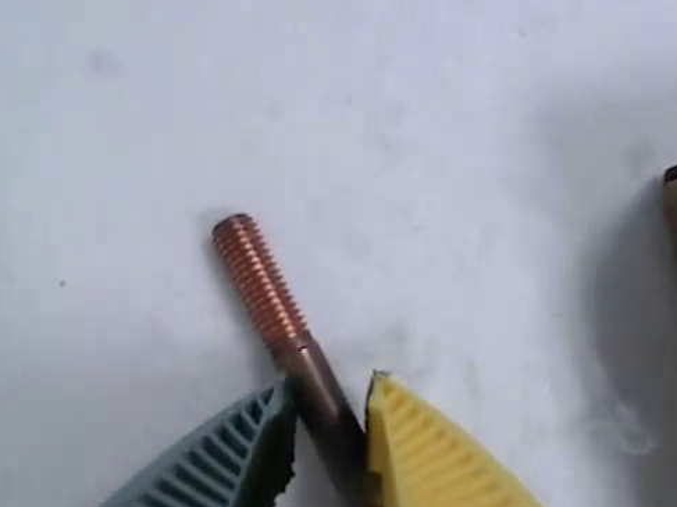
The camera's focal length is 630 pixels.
[request] Work out how far the copper bolt near 288,336 is from the camera's viewpoint.
[reply] approximately 13.0 centimeters
[request] How far away from the viewer does the spot at pixel 380,181 sit?
[reply] approximately 14.2 centimeters
[request] Do you think the spot at pixel 28,247 or the spot at pixel 273,425 is closer to the camera?
[reply] the spot at pixel 273,425
[request] From the camera's viewpoint, is the spot at pixel 419,0 closer in than the spot at pixel 394,485? Reply YES or NO.
[reply] NO
[request] what depth is the spot at pixel 56,10 at
[reply] approximately 13.3 centimeters
[request] camera to the spot at pixel 104,268 distance pls
[reply] approximately 13.1 centimeters
[request] how far away is the copper bolt near 288,336 from the spot at pixel 394,485
[reply] approximately 4.5 centimeters
